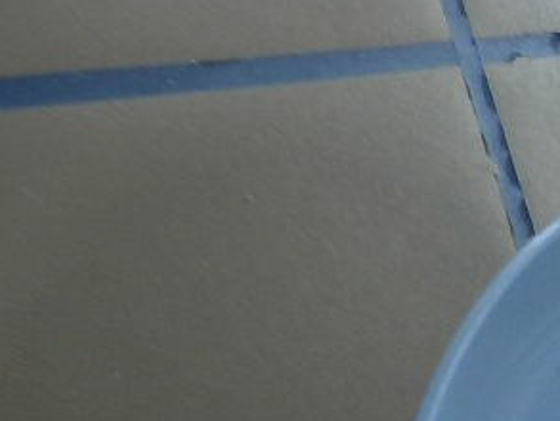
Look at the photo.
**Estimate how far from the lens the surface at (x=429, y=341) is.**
about 11.0 in

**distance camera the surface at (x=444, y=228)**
about 11.5 in

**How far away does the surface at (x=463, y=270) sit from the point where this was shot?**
about 11.5 in

